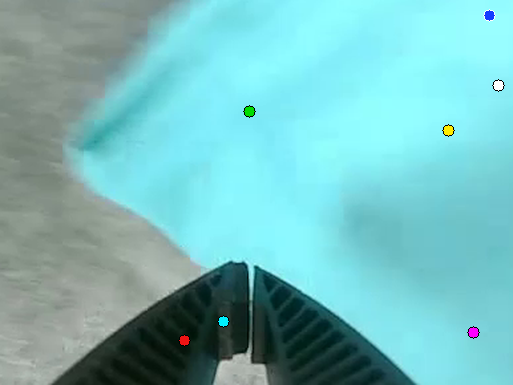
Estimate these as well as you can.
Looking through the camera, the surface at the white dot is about 16 centimeters away.
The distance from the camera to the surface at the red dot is 11 centimeters.
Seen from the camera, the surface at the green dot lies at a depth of 17 centimeters.
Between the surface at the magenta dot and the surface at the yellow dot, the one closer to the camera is the surface at the yellow dot.
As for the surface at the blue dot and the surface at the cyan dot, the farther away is the surface at the blue dot.
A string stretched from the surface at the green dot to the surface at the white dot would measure 7 centimeters.
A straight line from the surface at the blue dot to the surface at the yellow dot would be 3 centimeters long.
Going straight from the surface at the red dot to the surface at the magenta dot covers 13 centimeters.
